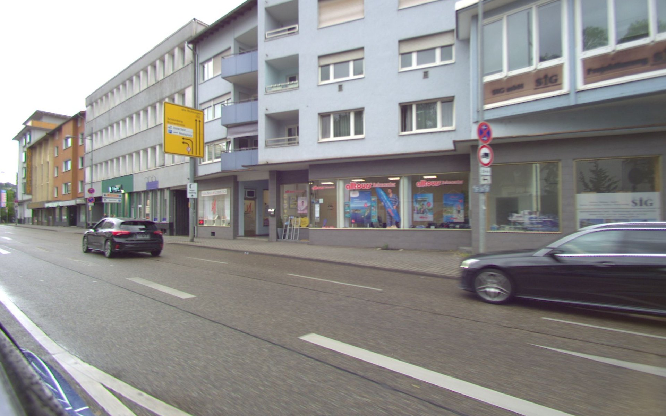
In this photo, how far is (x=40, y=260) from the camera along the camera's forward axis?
37.1 feet

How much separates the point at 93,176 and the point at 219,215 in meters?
25.1

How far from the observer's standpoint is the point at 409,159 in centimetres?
1512

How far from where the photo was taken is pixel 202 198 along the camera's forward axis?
2396 centimetres

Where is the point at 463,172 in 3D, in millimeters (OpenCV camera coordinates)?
(6314, -1556, 16075)

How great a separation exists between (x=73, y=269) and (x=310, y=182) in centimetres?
1125

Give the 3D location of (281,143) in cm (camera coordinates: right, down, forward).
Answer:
(-236, -316, 1765)

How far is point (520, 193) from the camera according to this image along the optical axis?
13.8 m

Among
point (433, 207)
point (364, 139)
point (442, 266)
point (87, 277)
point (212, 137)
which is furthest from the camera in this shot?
point (212, 137)

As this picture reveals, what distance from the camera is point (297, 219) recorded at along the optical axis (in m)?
18.8

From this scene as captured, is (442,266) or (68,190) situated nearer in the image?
(442,266)

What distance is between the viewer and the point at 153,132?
91.7ft

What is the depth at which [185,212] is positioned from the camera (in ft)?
89.5

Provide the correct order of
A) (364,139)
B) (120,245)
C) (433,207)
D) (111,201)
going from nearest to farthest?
(120,245) → (433,207) → (364,139) → (111,201)

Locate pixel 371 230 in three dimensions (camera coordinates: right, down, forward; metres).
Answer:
(1.99, 1.05, 15.69)

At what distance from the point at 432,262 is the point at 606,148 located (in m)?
6.52

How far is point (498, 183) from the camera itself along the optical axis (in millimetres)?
14108

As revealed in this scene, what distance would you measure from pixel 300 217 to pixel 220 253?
6.72 meters

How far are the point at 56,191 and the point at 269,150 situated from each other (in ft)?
153

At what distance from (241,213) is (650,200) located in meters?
18.7

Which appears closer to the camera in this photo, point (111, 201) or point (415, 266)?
point (415, 266)

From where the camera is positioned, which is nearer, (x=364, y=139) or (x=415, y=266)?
(x=415, y=266)

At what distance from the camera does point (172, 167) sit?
25.7 meters
